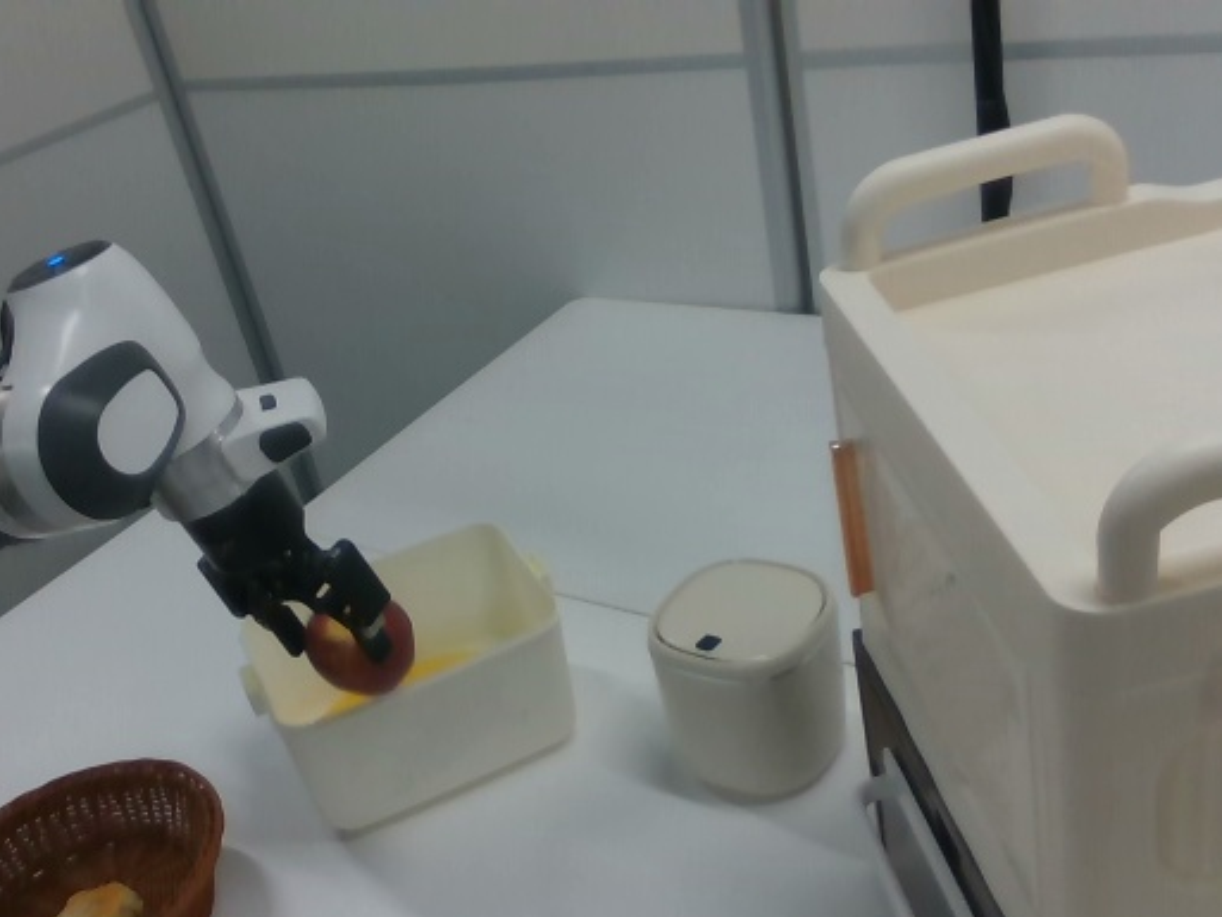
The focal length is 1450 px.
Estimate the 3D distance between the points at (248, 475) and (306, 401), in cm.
6.1
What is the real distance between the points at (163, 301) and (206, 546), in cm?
17.1
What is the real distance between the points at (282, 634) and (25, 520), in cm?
27.4
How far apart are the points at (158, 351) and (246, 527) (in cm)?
13.7
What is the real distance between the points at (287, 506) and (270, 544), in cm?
2.9
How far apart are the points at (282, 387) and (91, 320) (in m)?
0.152
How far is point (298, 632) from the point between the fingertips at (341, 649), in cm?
4.2
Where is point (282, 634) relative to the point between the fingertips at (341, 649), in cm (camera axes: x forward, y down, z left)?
0.7, -1.0, 4.6
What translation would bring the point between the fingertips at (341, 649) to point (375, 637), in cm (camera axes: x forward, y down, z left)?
-4.8, -1.1, -3.0
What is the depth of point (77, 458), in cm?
81.8
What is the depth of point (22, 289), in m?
0.861
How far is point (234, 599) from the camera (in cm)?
107.3
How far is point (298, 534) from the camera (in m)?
0.993
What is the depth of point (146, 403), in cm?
85.3
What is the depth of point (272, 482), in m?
0.975
